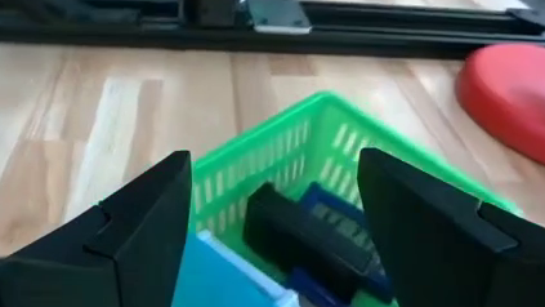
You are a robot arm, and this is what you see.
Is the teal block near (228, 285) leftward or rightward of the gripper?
Left.
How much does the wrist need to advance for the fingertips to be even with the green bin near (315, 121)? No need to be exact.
Roughly 0.12 m.
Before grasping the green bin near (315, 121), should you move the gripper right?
Yes.
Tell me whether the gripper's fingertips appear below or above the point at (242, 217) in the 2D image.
Above.
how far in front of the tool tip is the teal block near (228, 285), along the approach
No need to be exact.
Roughly 0.03 m.
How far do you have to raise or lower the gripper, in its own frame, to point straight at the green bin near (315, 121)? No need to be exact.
0.04 m down.
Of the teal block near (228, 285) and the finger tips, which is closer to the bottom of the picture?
The teal block near (228, 285).
